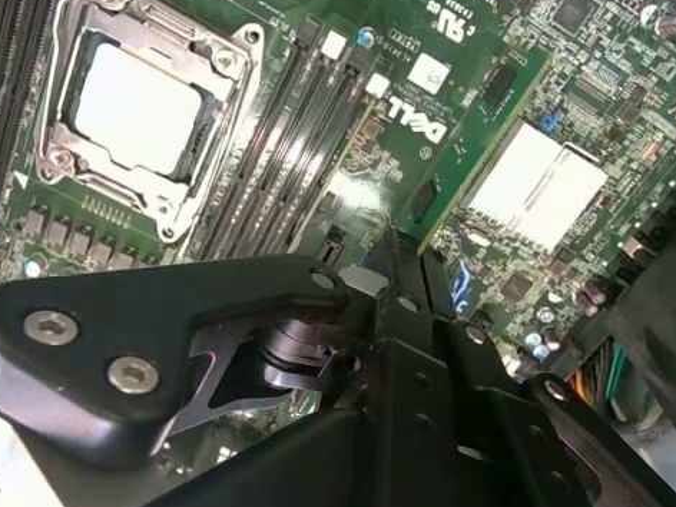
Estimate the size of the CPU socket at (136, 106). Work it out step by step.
Physical size ≈ 8.2 cm
Edge pixels: (106, 195), (171, 8)
Size in pixels = √((171 - 106)² + (195 - 8)²) = 198 px
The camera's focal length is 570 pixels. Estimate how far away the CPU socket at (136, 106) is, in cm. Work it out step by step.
Depth = focal length · physical size / size in pixels = 570 · 8.2 / 198 = 23.6 cm
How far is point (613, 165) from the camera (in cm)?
24.1
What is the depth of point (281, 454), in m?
0.077
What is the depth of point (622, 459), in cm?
10.9
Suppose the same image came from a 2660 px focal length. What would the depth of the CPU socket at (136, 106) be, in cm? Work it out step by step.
Depth = focal length · physical size / size in pixels = 2660 · 8.2 / 198 = 110.2 cm
